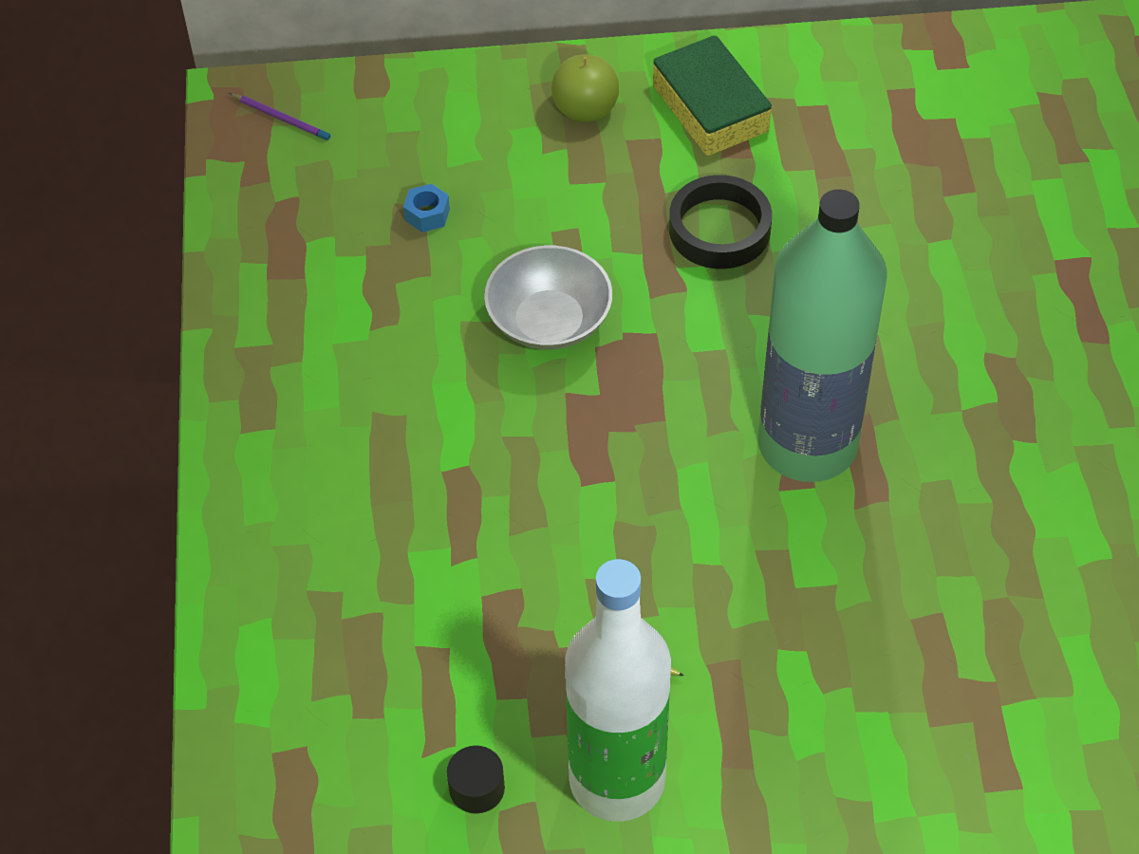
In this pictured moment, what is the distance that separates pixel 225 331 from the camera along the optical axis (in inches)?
75.63

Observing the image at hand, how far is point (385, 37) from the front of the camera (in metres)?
2.268

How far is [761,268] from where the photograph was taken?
195.4cm

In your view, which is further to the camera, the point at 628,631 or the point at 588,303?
the point at 588,303

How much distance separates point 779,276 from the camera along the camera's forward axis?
1.643 metres

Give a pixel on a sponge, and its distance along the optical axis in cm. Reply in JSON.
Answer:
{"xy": [711, 95], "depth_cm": 203.2}

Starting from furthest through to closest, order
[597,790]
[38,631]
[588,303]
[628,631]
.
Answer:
[38,631], [588,303], [597,790], [628,631]

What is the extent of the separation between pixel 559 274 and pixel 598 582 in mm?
582

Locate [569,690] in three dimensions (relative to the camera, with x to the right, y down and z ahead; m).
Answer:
(0.000, 0.189, 1.506)

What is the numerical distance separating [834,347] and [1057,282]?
37.5 centimetres

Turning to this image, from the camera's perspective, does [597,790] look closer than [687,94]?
Yes

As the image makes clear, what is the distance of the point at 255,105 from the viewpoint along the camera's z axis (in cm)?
207.7

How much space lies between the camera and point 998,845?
161.7 centimetres

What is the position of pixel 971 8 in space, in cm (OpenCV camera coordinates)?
(44.2, -46.1, 231.1)

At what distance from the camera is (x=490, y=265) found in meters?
1.962

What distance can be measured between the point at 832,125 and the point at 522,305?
14.77 inches

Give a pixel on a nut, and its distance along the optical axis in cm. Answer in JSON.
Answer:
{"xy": [422, 199], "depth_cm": 199.8}

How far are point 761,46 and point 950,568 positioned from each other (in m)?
0.631

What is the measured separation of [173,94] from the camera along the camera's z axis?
3067 millimetres
